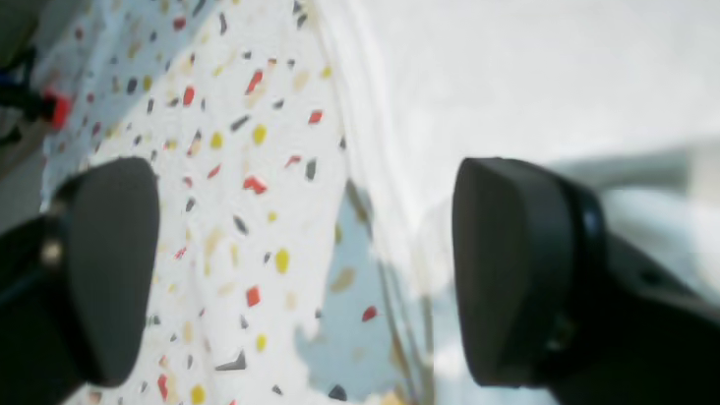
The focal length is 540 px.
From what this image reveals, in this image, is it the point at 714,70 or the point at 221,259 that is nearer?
the point at 714,70

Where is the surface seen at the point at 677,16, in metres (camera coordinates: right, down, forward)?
(0.089, -0.052, 0.161)

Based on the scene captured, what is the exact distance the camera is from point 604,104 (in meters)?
0.169

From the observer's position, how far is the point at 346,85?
0.784 ft

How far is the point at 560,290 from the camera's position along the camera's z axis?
0.077 meters

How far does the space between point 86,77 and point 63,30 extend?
0.280 feet

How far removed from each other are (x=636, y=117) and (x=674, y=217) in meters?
0.031

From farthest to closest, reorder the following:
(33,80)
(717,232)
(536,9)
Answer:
(33,80)
(536,9)
(717,232)

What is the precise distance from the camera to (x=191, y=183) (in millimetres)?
309

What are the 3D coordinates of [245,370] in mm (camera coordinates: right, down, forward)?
(-55, 80, 248)

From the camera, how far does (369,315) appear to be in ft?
0.688

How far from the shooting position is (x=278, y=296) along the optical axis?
244 mm

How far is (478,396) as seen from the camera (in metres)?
0.176

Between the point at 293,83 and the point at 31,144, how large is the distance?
36.8cm

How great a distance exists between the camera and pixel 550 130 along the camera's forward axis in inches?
7.02

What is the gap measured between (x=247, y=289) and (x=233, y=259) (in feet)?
0.066

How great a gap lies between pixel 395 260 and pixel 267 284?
7.5 centimetres

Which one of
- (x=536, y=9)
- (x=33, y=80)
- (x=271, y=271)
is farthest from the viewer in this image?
(x=33, y=80)

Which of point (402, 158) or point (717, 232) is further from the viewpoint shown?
point (402, 158)

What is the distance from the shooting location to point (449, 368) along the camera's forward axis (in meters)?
0.184

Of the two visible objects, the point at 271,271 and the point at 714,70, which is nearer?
the point at 714,70

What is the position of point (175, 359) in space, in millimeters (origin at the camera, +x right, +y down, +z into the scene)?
(-102, 87, 284)

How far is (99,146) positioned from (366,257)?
282mm
